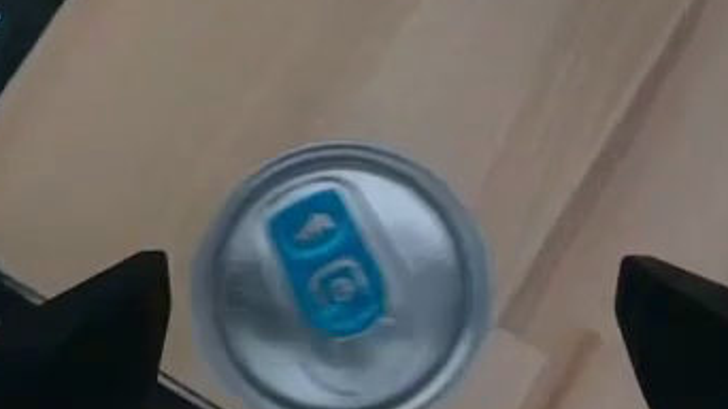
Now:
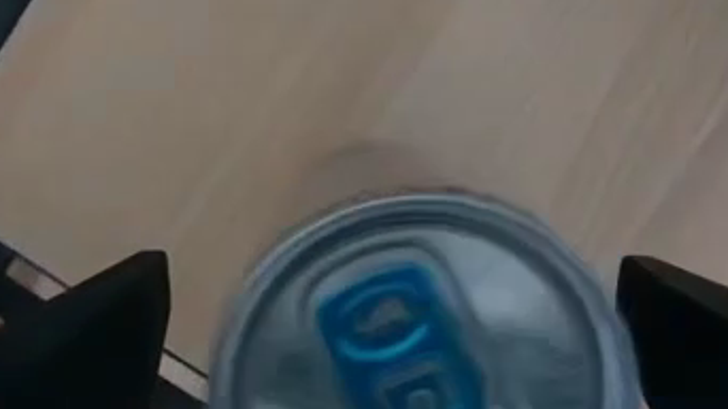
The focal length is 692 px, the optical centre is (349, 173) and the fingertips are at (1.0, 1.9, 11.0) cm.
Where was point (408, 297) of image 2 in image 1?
[330, 213]
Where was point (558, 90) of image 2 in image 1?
[465, 121]
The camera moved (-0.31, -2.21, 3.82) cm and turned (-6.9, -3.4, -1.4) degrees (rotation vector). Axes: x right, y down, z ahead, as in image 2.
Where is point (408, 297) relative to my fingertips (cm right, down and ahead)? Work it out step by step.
Match in image 1: (330, 213)
Lens distortion: small
With the camera's turn undone = (330, 213) rotated by (6.9, 3.4, 1.4) degrees = (371, 130)
Shift in y = 130 - 297 = -167 px
Pixels from centre = 130 - 173 = -43 px
Depth = (focal length · move down - pixels from centre · move ahead) / shift = (692 · (-2.21) - (-43) · 3.82) / (-167) = (-1529.32 - (-164.26)) / (-167) = -1365.06 / (-167) = 8.2 cm
Right of the camera = (x - centre x) · depth / focal length = (408 - 349) · 8.2 / 692 = 0.7 cm
Down from the camera = (y - centre y) · depth / focal length = (297 - 173) · 8.2 / 692 = 1.5 cm
Offset = (right, down, depth) - fingertips = (0.7, 1.5, 8.2) - (1.0, 1.9, 11.0) = (-0.3, -0.4, -2.8) cm
Between the fingers? maybe
